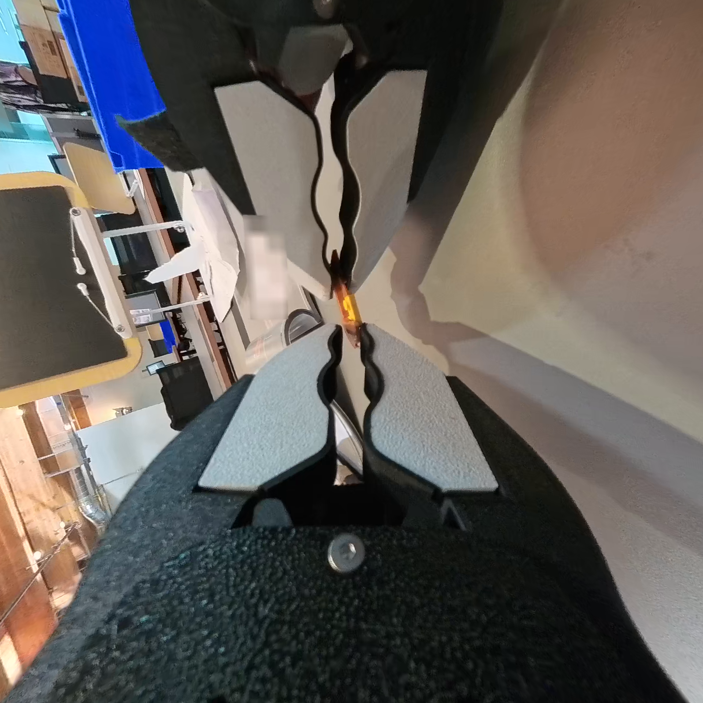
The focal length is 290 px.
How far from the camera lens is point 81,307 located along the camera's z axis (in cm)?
48.1

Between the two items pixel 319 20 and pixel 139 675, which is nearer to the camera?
pixel 139 675

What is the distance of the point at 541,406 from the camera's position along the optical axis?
126 millimetres

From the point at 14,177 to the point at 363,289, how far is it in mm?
618

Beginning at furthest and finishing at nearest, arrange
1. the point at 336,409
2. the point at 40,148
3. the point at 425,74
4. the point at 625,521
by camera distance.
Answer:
the point at 40,148
the point at 336,409
the point at 625,521
the point at 425,74

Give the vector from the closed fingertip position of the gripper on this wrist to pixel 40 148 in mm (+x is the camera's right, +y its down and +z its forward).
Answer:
(-5066, -3296, 4661)

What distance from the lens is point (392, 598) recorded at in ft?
0.144

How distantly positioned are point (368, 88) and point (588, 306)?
10.2 cm

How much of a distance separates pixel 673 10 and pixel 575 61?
0.020 meters

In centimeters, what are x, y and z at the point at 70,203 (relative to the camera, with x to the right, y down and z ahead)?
(-44.9, -23.7, 47.2)

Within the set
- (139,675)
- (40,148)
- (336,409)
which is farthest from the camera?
(40,148)

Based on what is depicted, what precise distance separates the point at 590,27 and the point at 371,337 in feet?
0.359

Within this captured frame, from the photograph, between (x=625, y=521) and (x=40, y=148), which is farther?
(x=40, y=148)

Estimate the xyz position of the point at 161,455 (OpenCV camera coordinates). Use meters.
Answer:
(-0.044, 0.024, 0.069)

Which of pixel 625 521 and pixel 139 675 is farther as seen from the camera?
pixel 625 521

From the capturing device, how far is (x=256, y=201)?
10.3 cm

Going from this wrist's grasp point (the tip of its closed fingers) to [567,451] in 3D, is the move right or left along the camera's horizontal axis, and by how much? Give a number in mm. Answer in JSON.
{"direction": "right", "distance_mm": 91}

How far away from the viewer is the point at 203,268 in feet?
1.796

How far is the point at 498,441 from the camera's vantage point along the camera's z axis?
73 millimetres

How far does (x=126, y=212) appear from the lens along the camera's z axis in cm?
164.0

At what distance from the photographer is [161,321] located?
2150 millimetres

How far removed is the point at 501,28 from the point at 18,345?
2.239 feet

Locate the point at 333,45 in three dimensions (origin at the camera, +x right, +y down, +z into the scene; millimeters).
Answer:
(-6, -100, 97)

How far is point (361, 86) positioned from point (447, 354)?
0.118 meters

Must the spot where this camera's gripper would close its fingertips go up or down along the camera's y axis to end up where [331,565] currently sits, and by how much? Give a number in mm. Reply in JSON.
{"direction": "down", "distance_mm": 46}

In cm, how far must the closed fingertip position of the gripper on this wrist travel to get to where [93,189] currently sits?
210.8

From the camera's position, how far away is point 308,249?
12.3 cm
